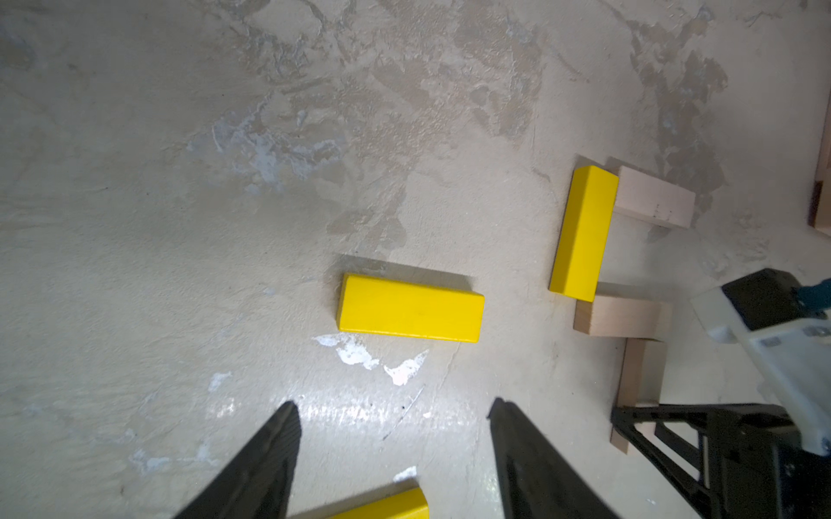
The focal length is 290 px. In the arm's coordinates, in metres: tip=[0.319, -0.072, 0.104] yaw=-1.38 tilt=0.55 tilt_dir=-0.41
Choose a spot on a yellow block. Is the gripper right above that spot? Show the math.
Yellow block: pixel (385, 307)
Spot straight below the gripper: (357, 336)
Gap right in the picture ≈ 0.014 m
Gap up in the picture ≈ 0.020 m
Picture right, in the arm's axes = (cos(yaw), sin(yaw)) = (cos(-1.38), sin(-1.38)) = (0.190, -0.982)
Picture up, in the arm's axes = (-sin(yaw), cos(yaw)) = (0.982, 0.190)
Move = gap right × picture right + gap up × picture up = 0.014 × (0.190, -0.982) + 0.020 × (0.982, 0.190) = (0.022, -0.010) m
New position = tip + move = (0.319, -0.072) + (0.022, -0.010) = (0.341, -0.082) m
Distance to move = √(0.022² + (-0.010)²) = 0.024 m
Lined up (within 0.02 m)? 0.024 ≥ 0.02, so no
